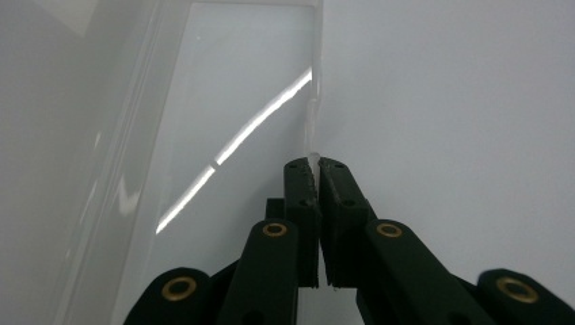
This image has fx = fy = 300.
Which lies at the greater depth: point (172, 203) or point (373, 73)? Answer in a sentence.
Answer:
It would be point (373, 73).
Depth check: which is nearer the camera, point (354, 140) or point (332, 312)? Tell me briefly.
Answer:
Should be point (332, 312).
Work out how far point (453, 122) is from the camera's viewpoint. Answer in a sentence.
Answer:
I'd say 131 mm.
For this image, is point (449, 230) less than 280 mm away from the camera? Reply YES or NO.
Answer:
YES
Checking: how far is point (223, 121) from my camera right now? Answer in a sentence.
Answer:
It's 134 mm away.
